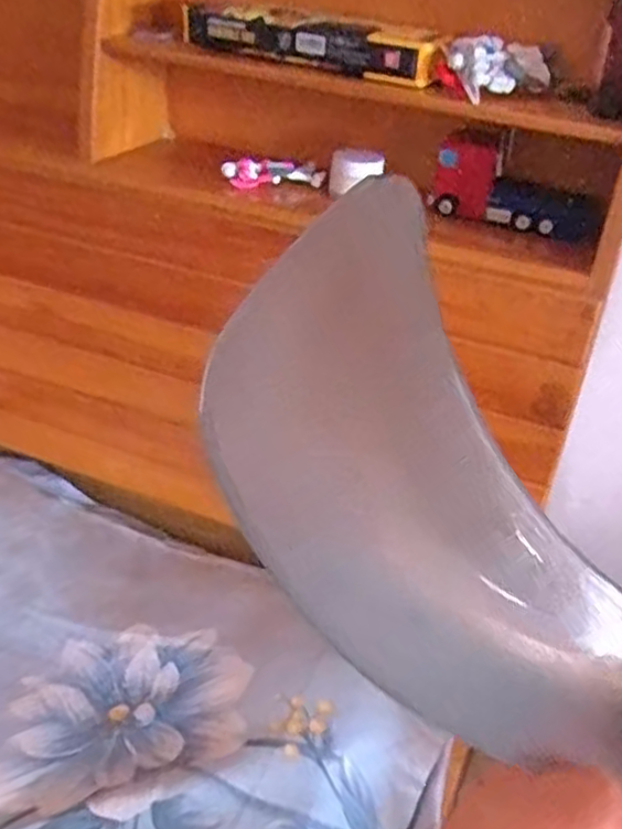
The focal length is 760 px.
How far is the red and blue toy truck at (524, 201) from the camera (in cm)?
73.0
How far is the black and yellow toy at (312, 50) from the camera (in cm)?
73.0
